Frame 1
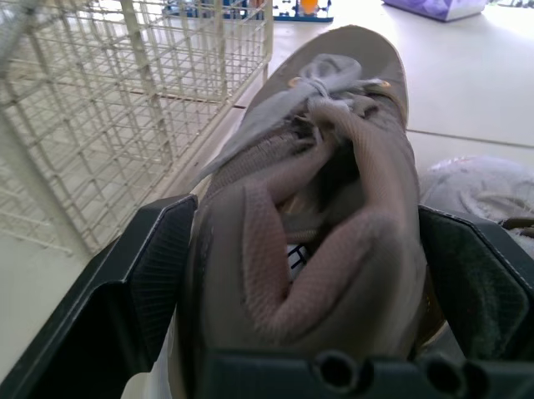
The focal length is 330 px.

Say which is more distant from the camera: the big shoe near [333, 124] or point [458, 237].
The big shoe near [333, 124].
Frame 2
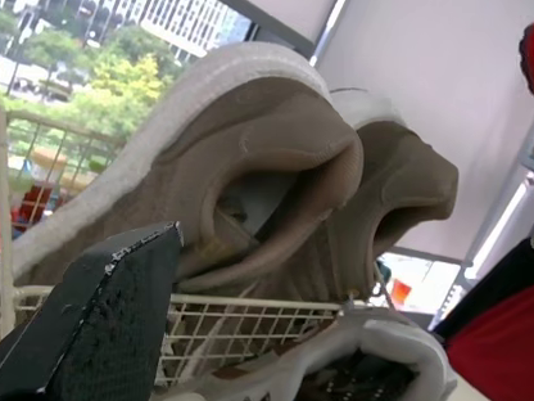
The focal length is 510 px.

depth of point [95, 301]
Roughly 68 mm.
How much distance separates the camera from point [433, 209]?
Roughly 282 mm.
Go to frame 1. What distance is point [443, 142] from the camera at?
Roughly 226 mm.
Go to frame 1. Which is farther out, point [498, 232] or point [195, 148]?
Point [195, 148].
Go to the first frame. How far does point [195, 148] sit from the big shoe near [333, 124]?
Roughly 115 mm.
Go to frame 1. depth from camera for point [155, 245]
Roughly 67 mm.
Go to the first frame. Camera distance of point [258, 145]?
Roughly 103 mm.
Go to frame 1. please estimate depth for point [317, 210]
Roughly 84 mm.
